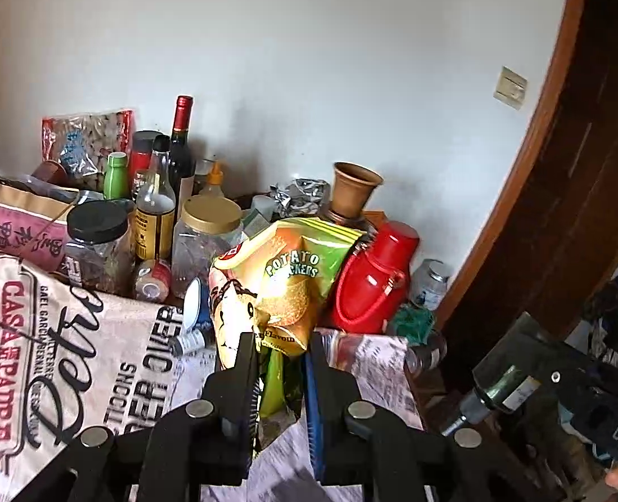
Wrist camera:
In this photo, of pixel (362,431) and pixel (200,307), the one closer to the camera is pixel (362,431).
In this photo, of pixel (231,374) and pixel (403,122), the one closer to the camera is pixel (231,374).
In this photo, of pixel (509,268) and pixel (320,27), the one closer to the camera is pixel (320,27).
